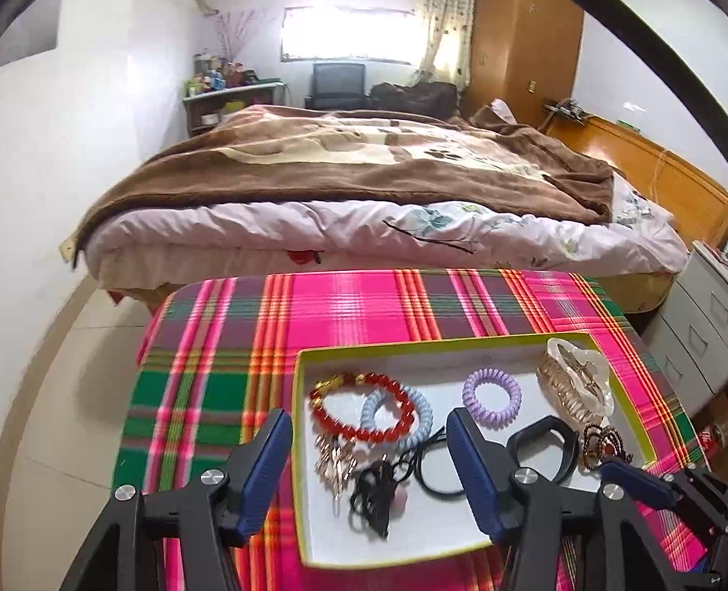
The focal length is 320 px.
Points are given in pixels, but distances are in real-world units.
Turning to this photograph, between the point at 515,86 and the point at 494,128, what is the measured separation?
1.437 ft

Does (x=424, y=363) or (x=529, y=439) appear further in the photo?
(x=424, y=363)

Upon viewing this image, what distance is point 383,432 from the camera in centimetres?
19.4

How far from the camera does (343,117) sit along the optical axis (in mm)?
1574

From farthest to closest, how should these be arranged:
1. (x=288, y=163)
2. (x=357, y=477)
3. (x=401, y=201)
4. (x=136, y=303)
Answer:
1. (x=136, y=303)
2. (x=288, y=163)
3. (x=401, y=201)
4. (x=357, y=477)

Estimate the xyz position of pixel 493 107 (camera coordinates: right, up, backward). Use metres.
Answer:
(0.822, 1.255, -1.678)

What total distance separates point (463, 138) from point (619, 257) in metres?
0.994

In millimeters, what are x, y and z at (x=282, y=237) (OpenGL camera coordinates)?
(-154, 112, -580)

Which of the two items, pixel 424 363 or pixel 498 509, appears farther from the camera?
pixel 424 363

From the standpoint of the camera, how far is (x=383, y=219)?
23.52 inches

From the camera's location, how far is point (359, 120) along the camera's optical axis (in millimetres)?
1431

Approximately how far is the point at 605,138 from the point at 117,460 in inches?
86.78

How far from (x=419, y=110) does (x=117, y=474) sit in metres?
2.483

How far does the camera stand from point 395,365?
243 millimetres

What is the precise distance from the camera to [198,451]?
18.7 centimetres

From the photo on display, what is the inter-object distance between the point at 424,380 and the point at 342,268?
40.4 centimetres

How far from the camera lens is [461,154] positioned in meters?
1.092

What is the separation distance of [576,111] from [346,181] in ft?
5.847

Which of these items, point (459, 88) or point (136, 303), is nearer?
point (136, 303)

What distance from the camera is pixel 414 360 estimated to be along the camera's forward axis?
244mm

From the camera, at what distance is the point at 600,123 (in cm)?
127.9

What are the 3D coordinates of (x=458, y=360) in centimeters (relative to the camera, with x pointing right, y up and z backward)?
(7.9, -5.3, -25.1)

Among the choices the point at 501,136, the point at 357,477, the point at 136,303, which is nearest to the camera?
the point at 357,477
